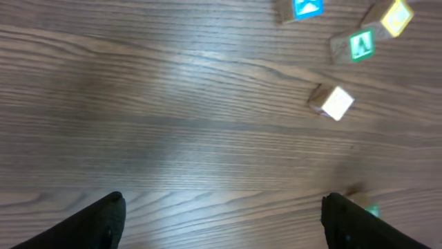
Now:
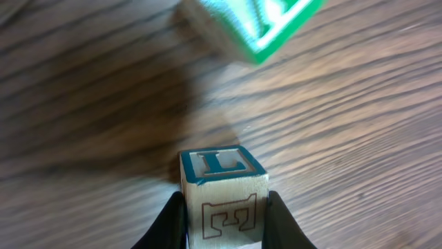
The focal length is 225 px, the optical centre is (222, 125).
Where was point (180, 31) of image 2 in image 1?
[326, 47]
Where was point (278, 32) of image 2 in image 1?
[361, 57]
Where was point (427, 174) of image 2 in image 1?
[380, 153]
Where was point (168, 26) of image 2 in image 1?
[324, 43]
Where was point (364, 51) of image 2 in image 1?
[374, 82]
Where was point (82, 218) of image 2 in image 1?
[264, 93]
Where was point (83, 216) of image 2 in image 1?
[265, 93]
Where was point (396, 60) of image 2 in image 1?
[383, 91]
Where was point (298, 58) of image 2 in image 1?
[353, 73]
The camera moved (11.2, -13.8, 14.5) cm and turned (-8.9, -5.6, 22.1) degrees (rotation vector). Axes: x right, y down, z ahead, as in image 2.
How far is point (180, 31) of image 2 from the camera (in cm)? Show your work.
Same point in image 1: (326, 47)
Lens distortion: small
With the camera's turn undone = (326, 47) rotated by (8.9, 5.6, -22.1) degrees = (314, -43)
Parallax in x = 314 − 180 = 134 px
Pixels from centre = 314 − 222 = 92 px
Depth = (focal length × move right − pixels from centre × move ahead) ÷ parallax = (225 × 11.2 − 92 × 14.5) ÷ 134 = (2520 − 1334) ÷ 134 = 1186 ÷ 134 = 8.9 cm
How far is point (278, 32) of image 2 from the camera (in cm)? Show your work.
Same point in image 1: (361, 57)
Lens distortion: small
With the camera's turn undone = (361, 57) rotated by (8.9, 5.6, -22.1) degrees = (357, -50)
Parallax in y = -50 − 32 = -82 px
Pixels from centre = -50 − 125 = -175 px
Depth = (focal length × move down − pixels from centre × move ahead) ÷ parallax = (225 × (-13.8) − (-175) × 14.5) ÷ (-82) = (-3105 − (-2537.5)) ÷ (-82) = -567.5 ÷ (-82) = 6.9 cm
